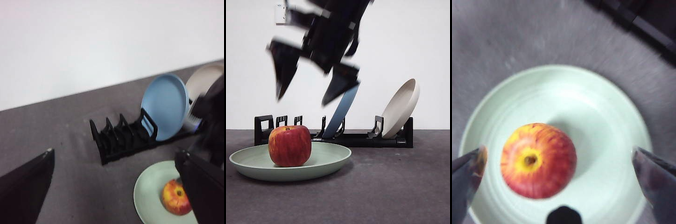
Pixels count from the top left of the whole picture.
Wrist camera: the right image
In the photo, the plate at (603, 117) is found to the right of the gripper.
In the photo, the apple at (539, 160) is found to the left of the gripper.
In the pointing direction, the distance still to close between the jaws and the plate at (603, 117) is 105 mm.
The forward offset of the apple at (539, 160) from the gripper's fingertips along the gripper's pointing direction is 26 mm.
